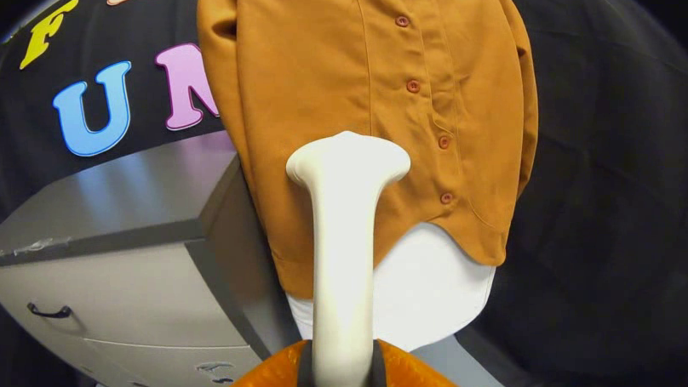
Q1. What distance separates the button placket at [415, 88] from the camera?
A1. 11.1in

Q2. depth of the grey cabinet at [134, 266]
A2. 6.1in

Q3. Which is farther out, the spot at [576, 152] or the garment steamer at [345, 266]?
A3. the spot at [576, 152]

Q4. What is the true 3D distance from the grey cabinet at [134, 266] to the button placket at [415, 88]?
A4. 12.8in

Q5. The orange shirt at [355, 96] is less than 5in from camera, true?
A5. no

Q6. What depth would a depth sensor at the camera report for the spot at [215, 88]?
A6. 9.6in

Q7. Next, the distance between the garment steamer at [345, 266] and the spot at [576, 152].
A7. 28.4in

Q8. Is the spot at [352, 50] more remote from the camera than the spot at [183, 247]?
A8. yes

